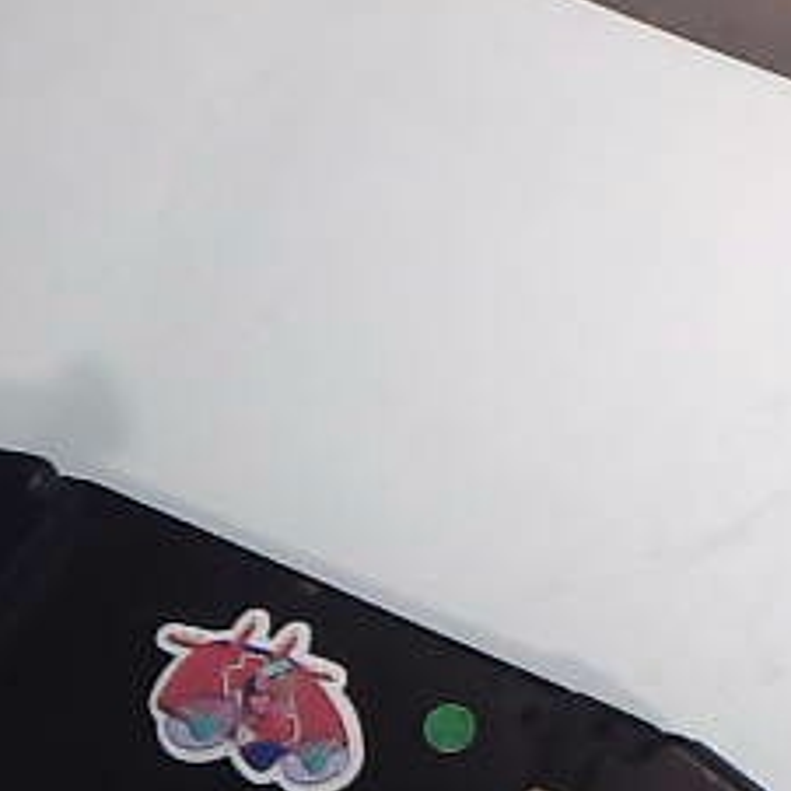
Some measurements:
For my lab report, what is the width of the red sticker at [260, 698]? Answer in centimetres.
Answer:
3.0 centimetres
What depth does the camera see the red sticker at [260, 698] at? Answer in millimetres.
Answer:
314 millimetres
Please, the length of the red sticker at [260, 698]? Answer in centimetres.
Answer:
4.3 centimetres
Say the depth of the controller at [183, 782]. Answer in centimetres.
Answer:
30.5 centimetres
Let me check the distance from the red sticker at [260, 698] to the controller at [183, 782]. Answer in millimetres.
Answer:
21 millimetres
